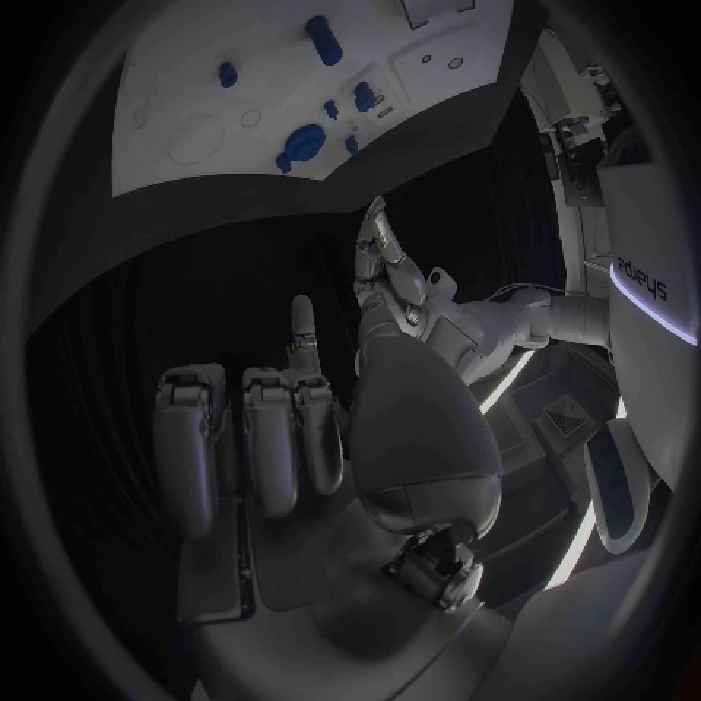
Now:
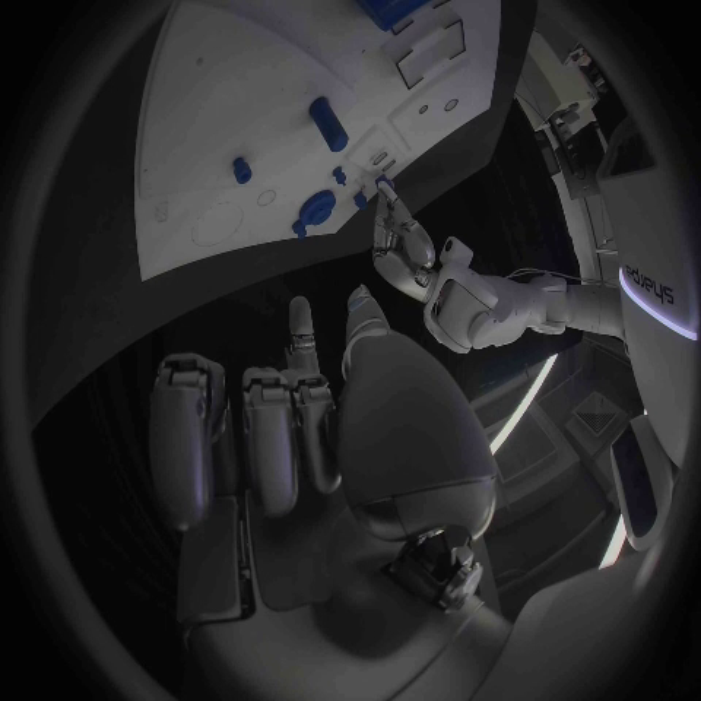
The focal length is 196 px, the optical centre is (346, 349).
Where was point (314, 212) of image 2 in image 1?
[301, 145]
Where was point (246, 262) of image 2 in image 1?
[224, 193]
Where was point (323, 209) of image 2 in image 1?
[311, 144]
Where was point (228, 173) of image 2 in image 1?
[214, 78]
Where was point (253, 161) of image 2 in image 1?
[241, 69]
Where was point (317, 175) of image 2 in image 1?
[307, 104]
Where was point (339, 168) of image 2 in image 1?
[332, 102]
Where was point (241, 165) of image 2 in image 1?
[228, 71]
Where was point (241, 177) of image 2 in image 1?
[226, 83]
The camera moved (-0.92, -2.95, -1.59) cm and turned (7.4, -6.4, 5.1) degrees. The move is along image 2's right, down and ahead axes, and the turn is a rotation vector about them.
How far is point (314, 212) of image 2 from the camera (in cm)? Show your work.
In image 1: (301, 145)
Lens distortion: too large to triangulate
Depth ≈ 26.5 cm
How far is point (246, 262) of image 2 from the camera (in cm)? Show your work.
In image 1: (224, 193)
Lens distortion: too large to triangulate
Depth ≈ 30.4 cm
